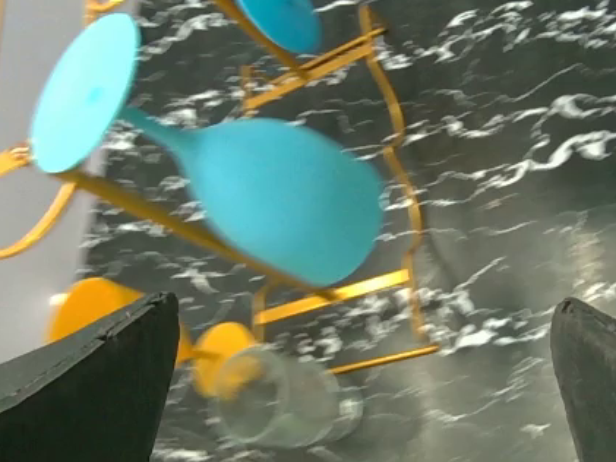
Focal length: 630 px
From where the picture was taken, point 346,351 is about 57.4 centimetres away.
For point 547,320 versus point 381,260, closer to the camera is point 547,320.
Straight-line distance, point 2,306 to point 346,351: 41.0 centimetres.
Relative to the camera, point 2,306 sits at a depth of 74.0 centimetres.
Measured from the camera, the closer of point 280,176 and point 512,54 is point 280,176.
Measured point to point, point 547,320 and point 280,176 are 26.3 centimetres apart.
